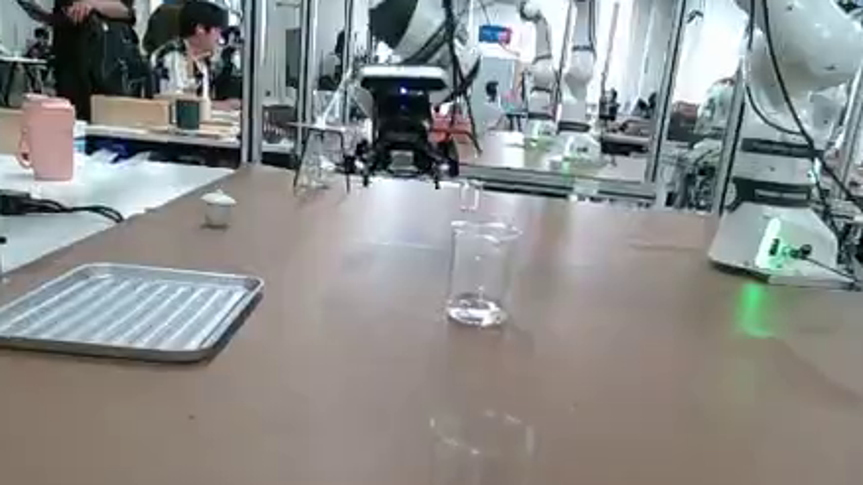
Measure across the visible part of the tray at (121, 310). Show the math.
Physical size ≈ 20.7 cm
Opposite edges: (12, 301), (240, 321)
Size in the image = √((240 - 12)² + (321 - 301)²) = 229 px
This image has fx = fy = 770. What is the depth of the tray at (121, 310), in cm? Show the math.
Depth = focal length × physical size / size in the image = 770 × 20.7 / 229 = 69.6 cm
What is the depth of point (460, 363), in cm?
68.6
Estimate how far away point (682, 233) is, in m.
1.540
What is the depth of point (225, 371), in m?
0.614
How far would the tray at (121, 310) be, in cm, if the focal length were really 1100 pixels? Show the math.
Depth = focal length × physical size / size in the image = 1100 × 20.7 / 229 = 99.4 cm
